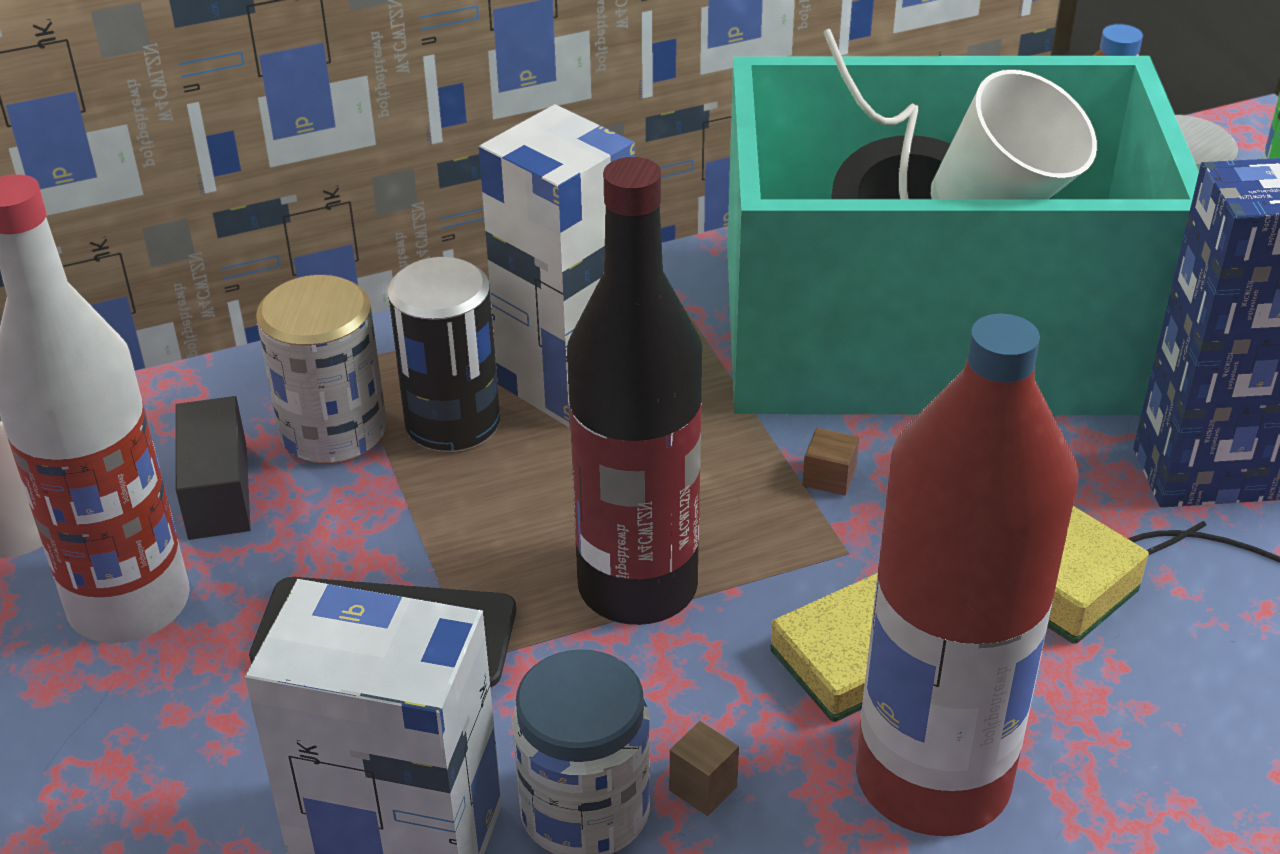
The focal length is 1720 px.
- camera to the spot at pixel (408, 659) distance pls
A rough figure will do. Answer in a sentence.
- The distance between the lens and the spot at pixel (408, 659) is 83 cm.
- Estimate the distance between the camera and the can at (322, 368). A rough figure will do. Answer in a sentence.
- From where the picture was taken, the can at (322, 368) is about 111 cm away.
- please estimate depth for the box at (212, 468)
A rough figure will do. Answer in a sentence.
- The distance between the lens and the box at (212, 468) is 110 cm.
- what depth is the bottle at (81, 440) at
A rough figure will do. Answer in a sentence.
- The camera sees the bottle at (81, 440) at a depth of 95 cm.
- Which is farther from the spot the photo was taken from, the spot at pixel (437, 218) or the spot at pixel (431, 591)? Answer in a sentence.
- Of the spot at pixel (437, 218) and the spot at pixel (431, 591), the more distant from the viewpoint is the spot at pixel (437, 218).
- What's the range from the camera to the spot at pixel (687, 747)? A rough figure will do. Answer in a sentence.
- The depth of the spot at pixel (687, 747) is 94 cm.
- Estimate how far from the lens the spot at pixel (904, 284) is. A rough figure will do. Answer in a sentence.
- The spot at pixel (904, 284) has a depth from the camera of 113 cm.
